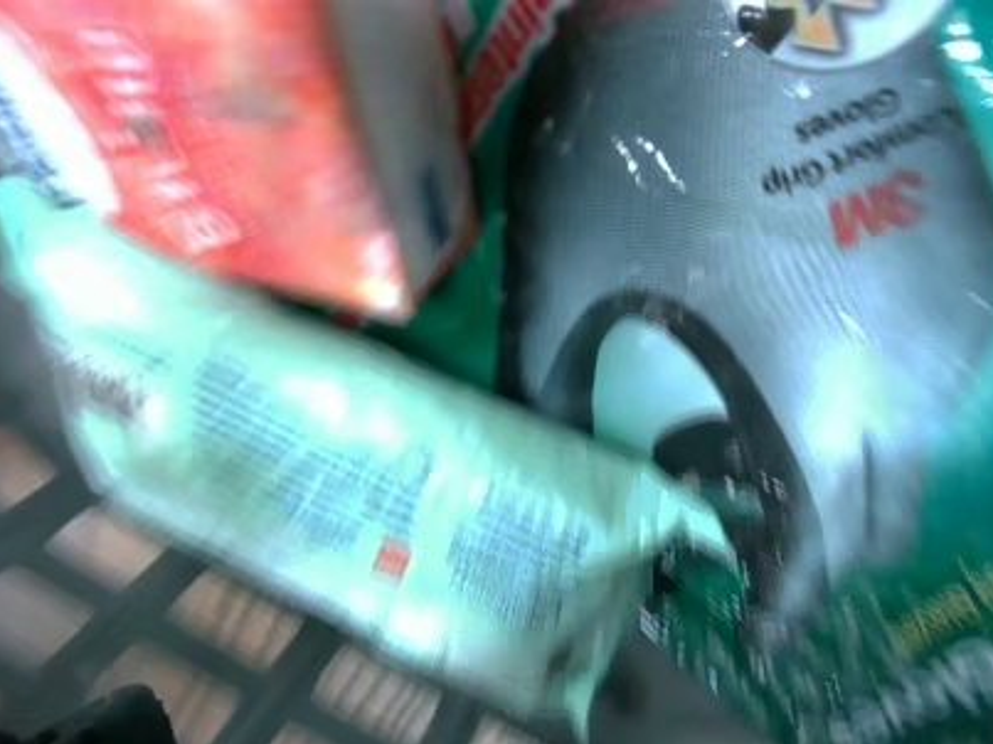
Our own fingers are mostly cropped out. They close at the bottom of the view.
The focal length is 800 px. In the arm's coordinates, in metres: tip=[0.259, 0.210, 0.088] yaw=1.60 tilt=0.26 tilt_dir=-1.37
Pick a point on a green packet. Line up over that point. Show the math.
Green packet: at (429, 516)
Going straight down, the gripper lands at: (642, 552)
Gap right in the image ≈ -0.033 m
Gap up in the image ≈ 0.004 m
Image right, in the arm's axes = (cos(yaw), sin(yaw)) = (cos(1.60), sin(1.60)) = (-0.029, 1.000)
Image up, in the arm's axes = (-sin(yaw), cos(yaw)) = (-1.000, -0.029)
Move = gap right × image right + gap up × image up = -0.033 × (-0.029, 1.000) + 0.004 × (-1.000, -0.029) = (-0.003, -0.033) m
Goal = tip + move = (0.259, 0.210) + (-0.003, -0.033) = (0.256, 0.177) m
Distance to move = √((-0.003)² + (-0.033)²) = 0.033 m
Lined up before the move (within 0.02 m)? 0.033 ≥ 0.02, so no
